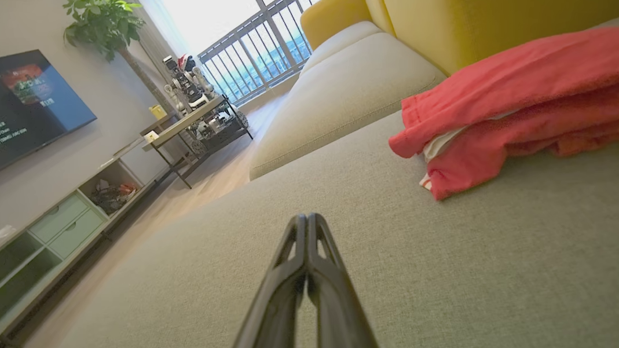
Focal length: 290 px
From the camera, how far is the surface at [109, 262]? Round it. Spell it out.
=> Six feet
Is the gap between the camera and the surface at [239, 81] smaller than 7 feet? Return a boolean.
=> False
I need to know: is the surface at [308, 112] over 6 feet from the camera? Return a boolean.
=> False
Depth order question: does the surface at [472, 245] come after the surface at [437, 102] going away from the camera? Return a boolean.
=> False
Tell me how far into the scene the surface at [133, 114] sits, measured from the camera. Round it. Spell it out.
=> Eleven feet
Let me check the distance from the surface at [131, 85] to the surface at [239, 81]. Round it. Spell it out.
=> Five feet
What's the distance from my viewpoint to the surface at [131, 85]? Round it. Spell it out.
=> Eleven feet
